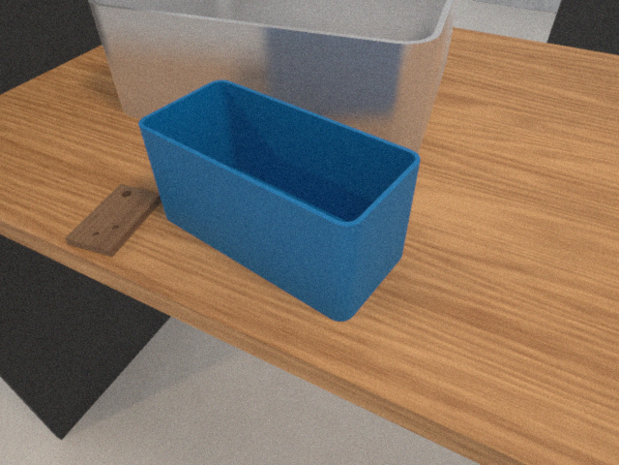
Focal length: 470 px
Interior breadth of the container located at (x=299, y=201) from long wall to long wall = 3.4 inches
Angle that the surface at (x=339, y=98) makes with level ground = 90°
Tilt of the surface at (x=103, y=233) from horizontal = 1°
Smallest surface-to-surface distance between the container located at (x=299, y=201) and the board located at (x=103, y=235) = 0.5 inches
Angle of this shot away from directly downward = 46°
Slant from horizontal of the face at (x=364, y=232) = 90°
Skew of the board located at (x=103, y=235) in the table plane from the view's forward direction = 20°
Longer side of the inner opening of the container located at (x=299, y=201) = 7.5 inches
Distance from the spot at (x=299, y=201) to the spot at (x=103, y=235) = 7.7 inches
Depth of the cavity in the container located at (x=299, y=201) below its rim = 3.6 inches
